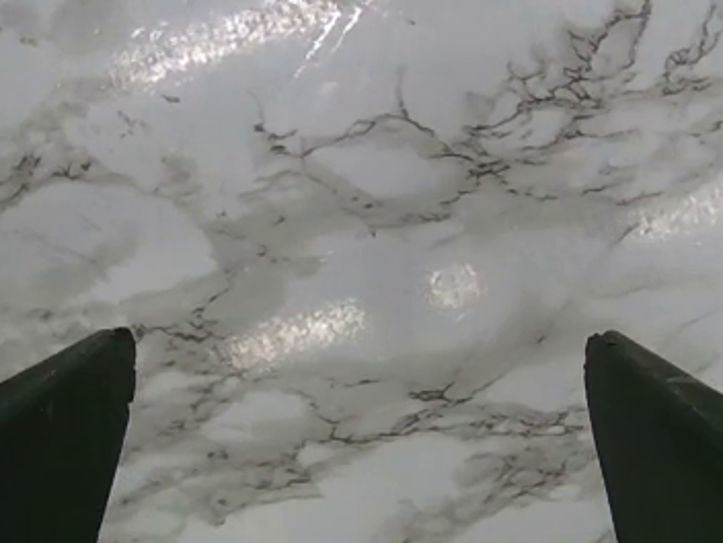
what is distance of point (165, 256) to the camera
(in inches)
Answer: 12.2 in
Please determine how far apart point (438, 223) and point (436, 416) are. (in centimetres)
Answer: 7.9 cm
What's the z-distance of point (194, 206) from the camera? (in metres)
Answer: 0.304 m
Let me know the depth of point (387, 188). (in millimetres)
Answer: 301 mm
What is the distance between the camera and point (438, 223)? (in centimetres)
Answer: 30.4 cm
